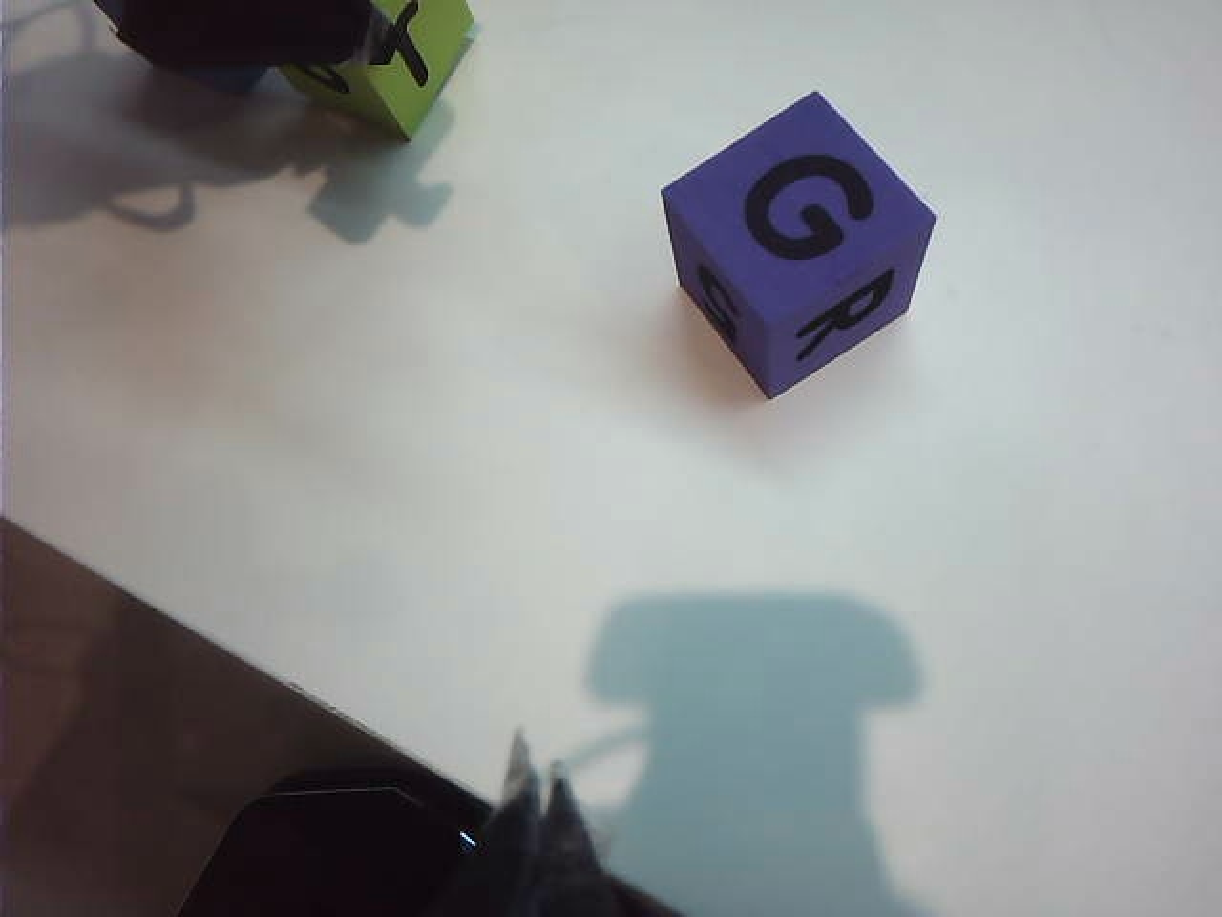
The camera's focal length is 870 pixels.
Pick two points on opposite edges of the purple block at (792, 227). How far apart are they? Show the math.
Real span ≈ 6.7 cm
Edge pixels: (736, 141), (864, 338)
Apparent span = √((864 − 736)² + (338 − 141)²) = 235 px
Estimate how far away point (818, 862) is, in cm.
21.8
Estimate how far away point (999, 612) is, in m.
0.230
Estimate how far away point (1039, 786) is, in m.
0.215
